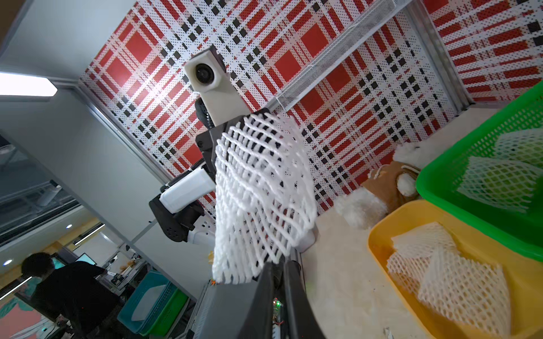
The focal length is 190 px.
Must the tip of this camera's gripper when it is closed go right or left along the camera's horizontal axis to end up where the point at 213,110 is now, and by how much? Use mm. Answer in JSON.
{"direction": "left", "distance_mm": 77}

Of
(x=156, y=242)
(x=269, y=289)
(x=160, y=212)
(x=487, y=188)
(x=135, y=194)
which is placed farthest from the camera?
(x=156, y=242)

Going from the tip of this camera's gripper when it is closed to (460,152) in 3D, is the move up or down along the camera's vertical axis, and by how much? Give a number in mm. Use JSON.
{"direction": "up", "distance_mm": 77}

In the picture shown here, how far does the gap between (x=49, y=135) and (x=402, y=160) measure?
4.183 ft

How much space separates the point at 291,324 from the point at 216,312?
33.45 inches

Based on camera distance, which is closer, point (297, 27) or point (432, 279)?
point (432, 279)

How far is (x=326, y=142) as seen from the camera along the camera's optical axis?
737 millimetres

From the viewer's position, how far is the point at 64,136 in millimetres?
765

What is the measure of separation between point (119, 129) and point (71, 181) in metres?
0.343

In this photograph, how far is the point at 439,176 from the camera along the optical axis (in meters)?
0.395

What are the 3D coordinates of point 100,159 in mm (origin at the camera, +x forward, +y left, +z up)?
(793, 723, 29)

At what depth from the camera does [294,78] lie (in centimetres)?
65.4

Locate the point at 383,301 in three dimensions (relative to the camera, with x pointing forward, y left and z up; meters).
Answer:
(0.379, -0.218, -0.250)

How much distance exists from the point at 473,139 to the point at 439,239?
208mm

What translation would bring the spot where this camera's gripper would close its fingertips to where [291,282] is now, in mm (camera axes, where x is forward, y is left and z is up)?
(-15, -7, 5)

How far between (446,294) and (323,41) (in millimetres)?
668

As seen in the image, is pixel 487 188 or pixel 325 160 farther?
pixel 325 160

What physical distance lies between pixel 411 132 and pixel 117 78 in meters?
1.099

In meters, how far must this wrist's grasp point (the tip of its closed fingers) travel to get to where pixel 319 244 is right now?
0.581

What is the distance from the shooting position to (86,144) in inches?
30.49

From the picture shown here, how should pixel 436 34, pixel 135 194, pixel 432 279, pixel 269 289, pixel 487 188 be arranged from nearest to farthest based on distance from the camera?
pixel 269 289 < pixel 432 279 < pixel 487 188 < pixel 436 34 < pixel 135 194

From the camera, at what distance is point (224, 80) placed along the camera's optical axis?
8.83 inches

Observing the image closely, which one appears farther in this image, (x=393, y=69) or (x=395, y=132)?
(x=395, y=132)

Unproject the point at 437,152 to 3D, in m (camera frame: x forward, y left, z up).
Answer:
(0.470, -0.406, 0.033)

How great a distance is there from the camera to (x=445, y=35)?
22.83 inches

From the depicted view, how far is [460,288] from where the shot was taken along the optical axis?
0.958 ft

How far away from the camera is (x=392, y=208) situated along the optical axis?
1.563 ft
